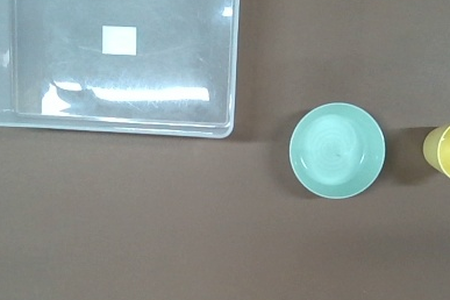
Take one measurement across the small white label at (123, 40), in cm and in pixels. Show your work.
Real size ≈ 4.5 cm
Opposite edges: (102, 40), (136, 40)
Size in pixels = 136 - 102 = 34 px
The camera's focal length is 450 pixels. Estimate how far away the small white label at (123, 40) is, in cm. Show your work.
Distance from the camera = focal length * real size / size in pixels = 450 * 4.5 / 34 = 59.6 cm
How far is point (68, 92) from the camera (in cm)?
60.1
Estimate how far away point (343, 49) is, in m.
0.589
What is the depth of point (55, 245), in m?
0.630
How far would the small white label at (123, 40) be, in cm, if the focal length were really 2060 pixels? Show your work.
Distance from the camera = focal length * real size / size in pixels = 2060 * 4.5 / 34 = 272.6 cm
